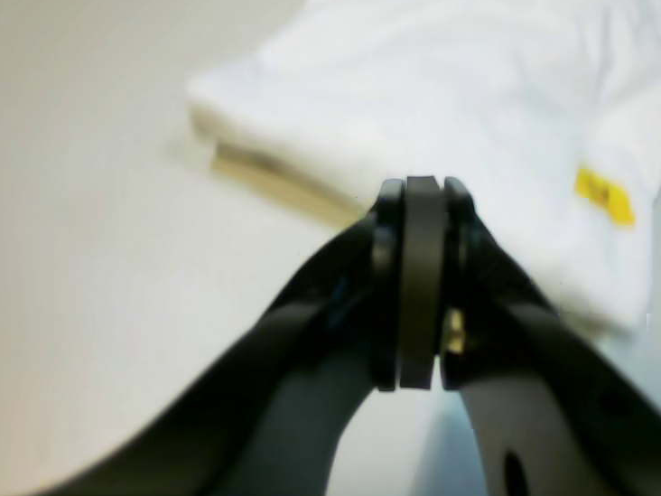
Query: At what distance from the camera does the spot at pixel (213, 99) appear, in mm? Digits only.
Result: 228
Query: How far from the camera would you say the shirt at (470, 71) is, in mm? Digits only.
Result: 251
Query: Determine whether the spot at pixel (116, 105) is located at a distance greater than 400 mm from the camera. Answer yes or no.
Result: No
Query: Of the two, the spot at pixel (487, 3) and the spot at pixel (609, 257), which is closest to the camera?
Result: spot at pixel (609, 257)
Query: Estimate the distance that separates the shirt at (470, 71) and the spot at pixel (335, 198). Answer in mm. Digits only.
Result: 105
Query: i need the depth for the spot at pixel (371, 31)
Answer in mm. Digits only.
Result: 259
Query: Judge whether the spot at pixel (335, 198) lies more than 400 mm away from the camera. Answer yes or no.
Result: No
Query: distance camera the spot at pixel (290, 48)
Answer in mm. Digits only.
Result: 250
